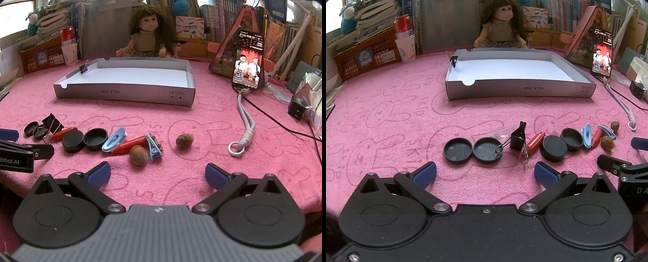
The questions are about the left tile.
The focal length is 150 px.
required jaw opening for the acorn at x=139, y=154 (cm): 2.2
